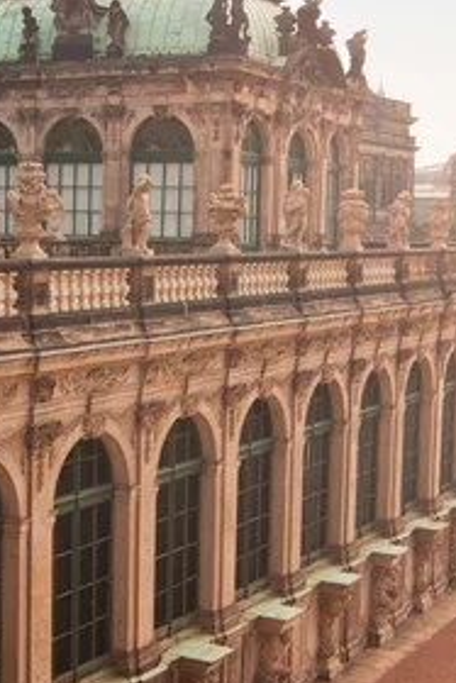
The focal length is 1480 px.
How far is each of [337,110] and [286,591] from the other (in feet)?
55.0

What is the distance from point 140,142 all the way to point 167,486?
44.5 ft

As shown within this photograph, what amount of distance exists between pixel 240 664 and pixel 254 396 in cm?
567

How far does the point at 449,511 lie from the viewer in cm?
4461

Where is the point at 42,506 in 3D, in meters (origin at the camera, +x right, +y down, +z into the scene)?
(-3.04, 2.70, 24.18)

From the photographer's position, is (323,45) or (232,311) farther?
(323,45)

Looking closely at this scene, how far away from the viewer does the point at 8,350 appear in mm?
22502

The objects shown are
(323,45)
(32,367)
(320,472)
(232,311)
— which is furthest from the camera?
(323,45)

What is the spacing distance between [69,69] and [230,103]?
451 centimetres

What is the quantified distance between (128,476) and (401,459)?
1547 centimetres

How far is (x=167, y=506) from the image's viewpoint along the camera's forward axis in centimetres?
2884

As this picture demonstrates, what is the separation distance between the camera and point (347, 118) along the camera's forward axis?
45.5m

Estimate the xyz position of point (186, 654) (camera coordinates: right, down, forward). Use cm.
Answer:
(-80, 603, 2843)

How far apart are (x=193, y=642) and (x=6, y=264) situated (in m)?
10.0

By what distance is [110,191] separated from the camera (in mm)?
39456

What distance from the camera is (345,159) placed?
45.5m

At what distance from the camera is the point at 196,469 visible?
29946mm

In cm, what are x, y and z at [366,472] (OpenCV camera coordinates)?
(366, 344, 3934)

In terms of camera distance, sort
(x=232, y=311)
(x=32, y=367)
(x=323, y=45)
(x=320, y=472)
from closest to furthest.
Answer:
(x=32, y=367), (x=232, y=311), (x=320, y=472), (x=323, y=45)

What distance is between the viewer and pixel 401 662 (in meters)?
37.2

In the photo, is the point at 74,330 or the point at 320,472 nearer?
the point at 74,330

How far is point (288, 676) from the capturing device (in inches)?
1290

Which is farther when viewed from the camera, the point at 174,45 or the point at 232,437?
the point at 174,45
